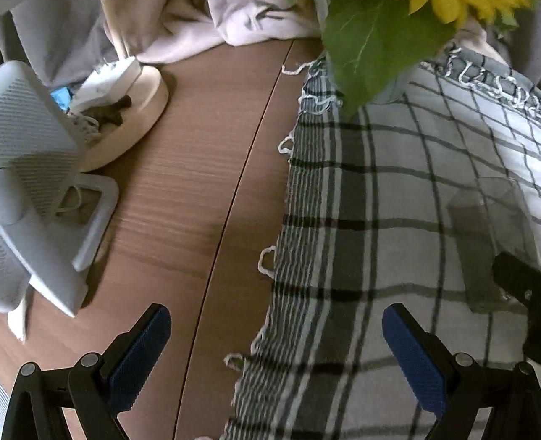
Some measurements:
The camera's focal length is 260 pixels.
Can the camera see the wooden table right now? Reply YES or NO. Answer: YES
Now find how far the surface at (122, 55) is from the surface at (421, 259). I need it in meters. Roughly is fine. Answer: 0.45
